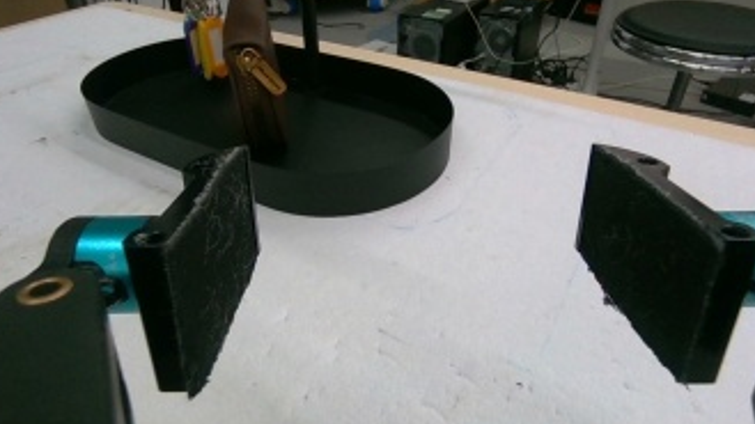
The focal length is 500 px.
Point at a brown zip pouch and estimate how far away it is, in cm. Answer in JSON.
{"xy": [258, 85], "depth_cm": 29.5}
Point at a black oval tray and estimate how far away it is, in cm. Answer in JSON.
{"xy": [370, 122], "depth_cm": 37.4}
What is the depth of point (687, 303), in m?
0.076
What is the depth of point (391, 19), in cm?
274.1
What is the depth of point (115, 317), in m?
0.226
